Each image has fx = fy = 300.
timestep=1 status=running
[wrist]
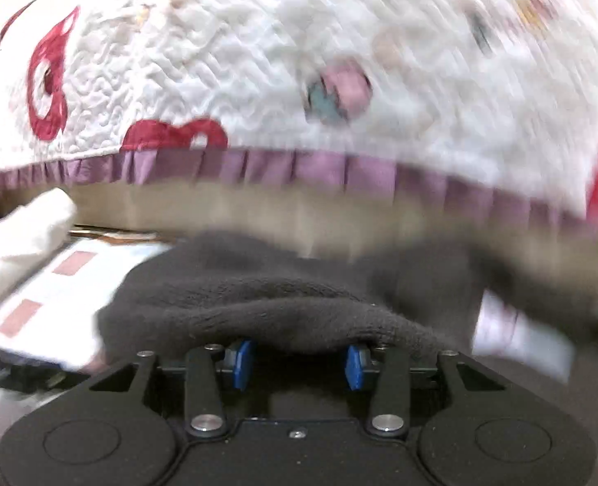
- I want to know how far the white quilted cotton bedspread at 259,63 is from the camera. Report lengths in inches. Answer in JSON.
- {"estimate_in": 11.8}
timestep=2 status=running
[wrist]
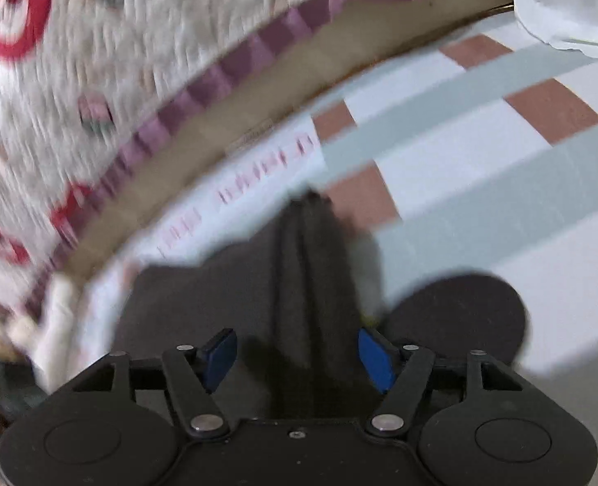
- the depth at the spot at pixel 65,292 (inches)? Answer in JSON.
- {"estimate_in": 22.2}
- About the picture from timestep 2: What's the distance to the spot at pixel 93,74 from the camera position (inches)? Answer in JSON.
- {"estimate_in": 11.7}
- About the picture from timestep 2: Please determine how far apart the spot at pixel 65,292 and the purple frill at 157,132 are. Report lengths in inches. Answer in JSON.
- {"estimate_in": 18.8}
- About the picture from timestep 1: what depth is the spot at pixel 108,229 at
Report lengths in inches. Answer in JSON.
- {"estimate_in": 16.7}
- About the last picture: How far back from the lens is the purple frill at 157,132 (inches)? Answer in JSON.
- {"estimate_in": 15.1}
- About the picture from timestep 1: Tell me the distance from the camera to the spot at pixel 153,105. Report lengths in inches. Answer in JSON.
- {"estimate_in": 13.1}
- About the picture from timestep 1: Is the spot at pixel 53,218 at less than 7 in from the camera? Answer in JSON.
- {"estimate": false}
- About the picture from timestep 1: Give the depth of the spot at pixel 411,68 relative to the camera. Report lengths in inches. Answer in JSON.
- {"estimate_in": 10.5}
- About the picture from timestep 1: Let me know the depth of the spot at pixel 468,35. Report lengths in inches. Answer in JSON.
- {"estimate_in": 9.1}
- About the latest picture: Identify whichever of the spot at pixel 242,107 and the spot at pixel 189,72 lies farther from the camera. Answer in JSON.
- {"estimate": "spot at pixel 242,107"}
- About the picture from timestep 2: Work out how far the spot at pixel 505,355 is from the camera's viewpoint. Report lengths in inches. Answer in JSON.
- {"estimate_in": 5.1}
